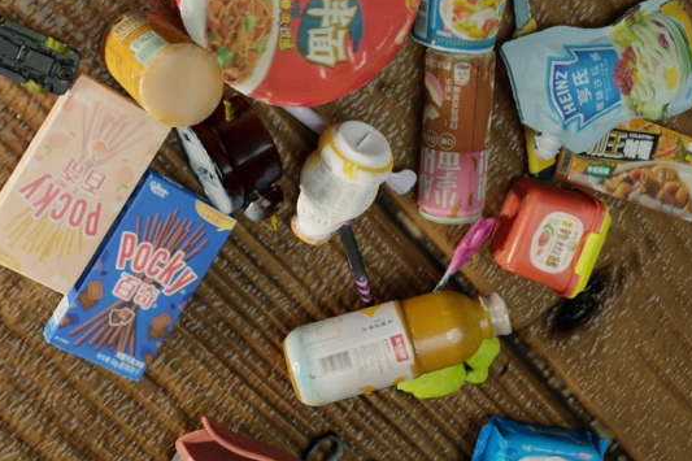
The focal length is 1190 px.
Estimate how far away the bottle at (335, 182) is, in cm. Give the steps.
Opposite edges: (372, 126), (301, 240)
True span ≈ 10.8 cm
Span in pixels = √((372 - 301)² + (240 - 126)²) = 134 px
Distance from the camera = focal length × true span / span in pixels = 1190 × 10.8 / 134 = 95.9 cm
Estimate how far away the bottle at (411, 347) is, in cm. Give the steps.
Opposite edges: (288, 374), (508, 311)
True span ≈ 19.3 cm
Span in pixels = √((508 - 288)² + (374 - 311)²) = 229 px
Distance from the camera = focal length × true span / span in pixels = 1190 × 19.3 / 229 = 100.3 cm
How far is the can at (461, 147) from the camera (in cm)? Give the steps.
Opposite edges: (460, 53), (450, 224)
True span ≈ 14.4 cm
Span in pixels = √((460 - 450)² + (224 - 53)²) = 171 px
Distance from the camera = focal length × true span / span in pixels = 1190 × 14.4 / 171 = 100.2 cm
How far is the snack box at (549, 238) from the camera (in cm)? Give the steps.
Opposite edges: (499, 209), (601, 249)
True span ≈ 9.7 cm
Span in pixels = √((601 - 499)² + (249 - 209)²) = 110 px
Distance from the camera = focal length × true span / span in pixels = 1190 × 9.7 / 110 = 104.9 cm
